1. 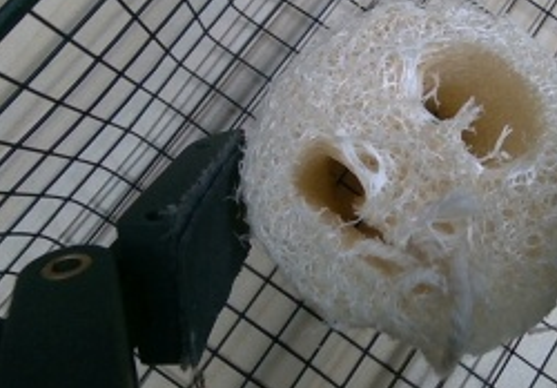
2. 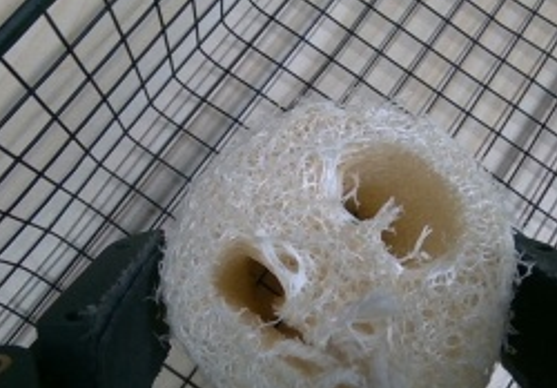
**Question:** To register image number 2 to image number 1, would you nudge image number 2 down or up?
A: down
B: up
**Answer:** B

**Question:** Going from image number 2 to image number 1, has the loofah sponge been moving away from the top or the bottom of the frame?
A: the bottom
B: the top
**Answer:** A

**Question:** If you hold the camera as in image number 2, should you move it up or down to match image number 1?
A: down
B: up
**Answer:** A

